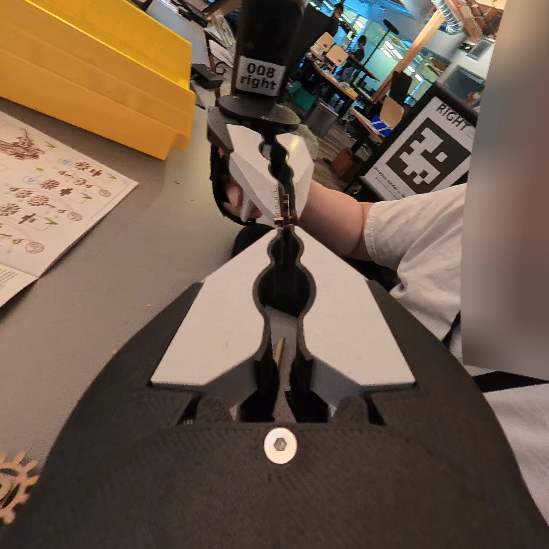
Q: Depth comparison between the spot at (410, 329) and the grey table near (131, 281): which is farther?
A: The grey table near (131, 281).
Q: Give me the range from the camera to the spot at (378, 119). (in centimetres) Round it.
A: Around 288 centimetres.
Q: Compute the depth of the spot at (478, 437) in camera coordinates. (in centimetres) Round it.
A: Around 5 centimetres.
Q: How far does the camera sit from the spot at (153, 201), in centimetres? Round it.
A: Around 31 centimetres.
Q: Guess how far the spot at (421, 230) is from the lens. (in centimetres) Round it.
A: Around 38 centimetres.
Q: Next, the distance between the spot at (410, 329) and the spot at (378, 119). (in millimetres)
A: Around 3494 millimetres.
